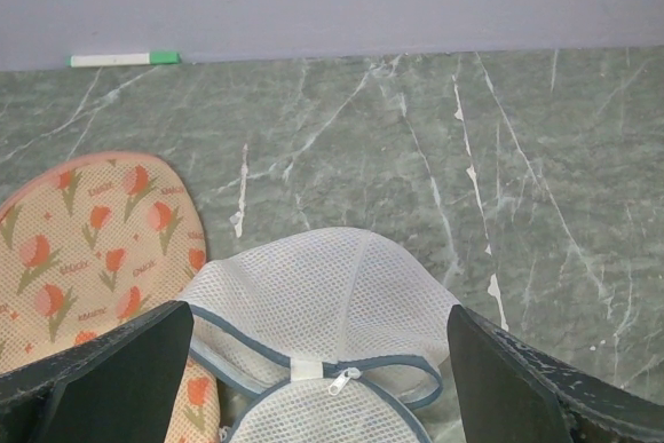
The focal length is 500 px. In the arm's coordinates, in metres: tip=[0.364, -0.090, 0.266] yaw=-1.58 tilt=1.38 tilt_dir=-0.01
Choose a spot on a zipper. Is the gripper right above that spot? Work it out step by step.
Zipper: pixel (352, 373)
Going straight down, the gripper lands at: (329, 434)
Gap right in the picture ≈ 0.016 m
Gap up in the picture ≈ 0.038 m
Picture right, in the arm's axes = (cos(yaw), sin(yaw)) = (cos(-1.58), sin(-1.58)) = (-0.009, -1.000)
Picture up, in the arm's axes = (-sin(yaw), cos(yaw)) = (1.000, -0.009)
Move = gap right × picture right + gap up × picture up = 0.016 × (-0.009, -1.000) + 0.038 × (1.000, -0.009) = (0.038, -0.016) m
New position = tip + move = (0.364, -0.090) + (0.038, -0.016) = (0.402, -0.106) m
Distance to move = √(0.038² + (-0.016)²) = 0.041 m
Lined up (within 0.02 m)? 0.041 ≥ 0.02, so no
